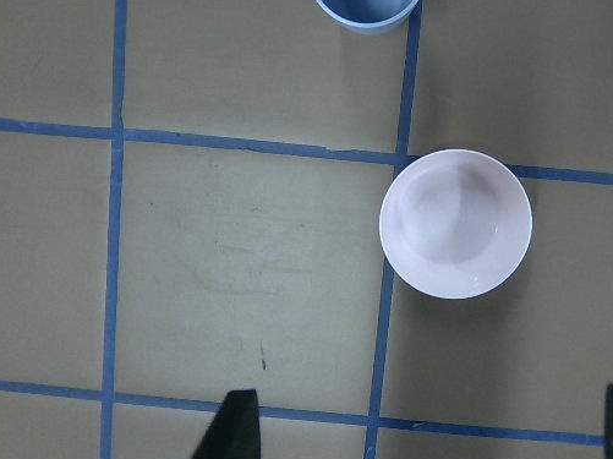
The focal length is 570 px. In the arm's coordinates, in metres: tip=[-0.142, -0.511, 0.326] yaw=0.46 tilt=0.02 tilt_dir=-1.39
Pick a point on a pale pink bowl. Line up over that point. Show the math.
Pale pink bowl: pixel (454, 224)
Going straight down, the gripper lands at: (401, 213)
Gap right in the image ≈ 0.046 m
Gap up in the image ≈ -0.011 m
Image right, in the arm's axes = (cos(yaw), sin(yaw)) = (cos(0.46), sin(0.46)) = (0.896, 0.444)
Image up, in the arm's axes = (-sin(yaw), cos(yaw)) = (-0.444, 0.896)
Move = gap right · image right + gap up · image up = 0.046 · (0.896, 0.444) + (-0.011) · (-0.444, 0.896) = (0.046, 0.011) m
Goal = tip + move = (-0.142, -0.511) + (0.046, 0.011) = (-0.096, -0.500) m
Distance to move = √(0.046² + 0.011²) = 0.047 m
Lined up already (within 0.02 m)? 0.047 ≥ 0.02, so no
